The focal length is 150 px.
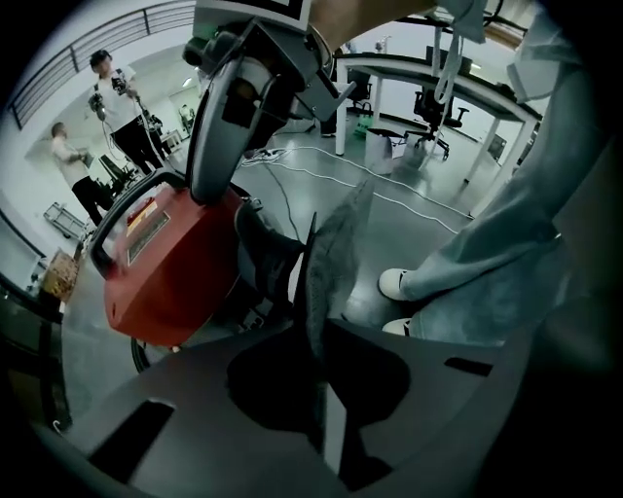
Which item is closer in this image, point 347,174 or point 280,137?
point 347,174

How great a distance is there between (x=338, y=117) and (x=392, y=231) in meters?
0.951

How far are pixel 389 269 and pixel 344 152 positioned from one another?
1106mm

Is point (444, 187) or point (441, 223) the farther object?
point (444, 187)

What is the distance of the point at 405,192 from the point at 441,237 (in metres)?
0.379

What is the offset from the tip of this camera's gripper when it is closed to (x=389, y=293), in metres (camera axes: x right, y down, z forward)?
(0.265, 0.106, 0.360)

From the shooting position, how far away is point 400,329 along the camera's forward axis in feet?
1.216

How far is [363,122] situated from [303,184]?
1.299 m

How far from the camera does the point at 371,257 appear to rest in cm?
58.1

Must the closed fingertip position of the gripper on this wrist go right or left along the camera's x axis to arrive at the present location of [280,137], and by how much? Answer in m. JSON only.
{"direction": "left", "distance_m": 0.398}

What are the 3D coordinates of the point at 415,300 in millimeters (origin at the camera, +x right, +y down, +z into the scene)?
(326, 165, 395)

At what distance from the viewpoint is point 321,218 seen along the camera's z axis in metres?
0.717

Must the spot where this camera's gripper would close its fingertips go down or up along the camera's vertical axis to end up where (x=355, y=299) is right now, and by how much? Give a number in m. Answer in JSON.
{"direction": "down", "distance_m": 0.128}

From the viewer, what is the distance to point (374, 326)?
43.6 centimetres

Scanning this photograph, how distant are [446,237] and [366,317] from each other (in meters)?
0.607

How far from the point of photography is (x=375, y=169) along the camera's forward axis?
931 millimetres

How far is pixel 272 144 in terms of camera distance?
1.435m

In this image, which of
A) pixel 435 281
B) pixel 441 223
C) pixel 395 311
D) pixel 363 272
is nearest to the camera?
pixel 435 281

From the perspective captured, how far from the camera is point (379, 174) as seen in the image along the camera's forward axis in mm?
940

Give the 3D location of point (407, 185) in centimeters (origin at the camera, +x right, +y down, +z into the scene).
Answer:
(65.6, -43.3, 86.5)

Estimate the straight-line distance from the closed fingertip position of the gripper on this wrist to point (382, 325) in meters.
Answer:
0.448

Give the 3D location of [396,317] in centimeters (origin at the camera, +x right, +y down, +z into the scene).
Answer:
(29.4, 24.3, 44.3)

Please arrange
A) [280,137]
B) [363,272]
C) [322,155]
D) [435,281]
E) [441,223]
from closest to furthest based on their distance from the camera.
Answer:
[435,281] → [363,272] → [441,223] → [322,155] → [280,137]

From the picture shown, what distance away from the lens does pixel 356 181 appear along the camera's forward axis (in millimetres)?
889

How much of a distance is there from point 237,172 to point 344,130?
0.946m

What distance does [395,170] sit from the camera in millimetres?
980

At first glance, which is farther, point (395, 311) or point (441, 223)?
point (441, 223)
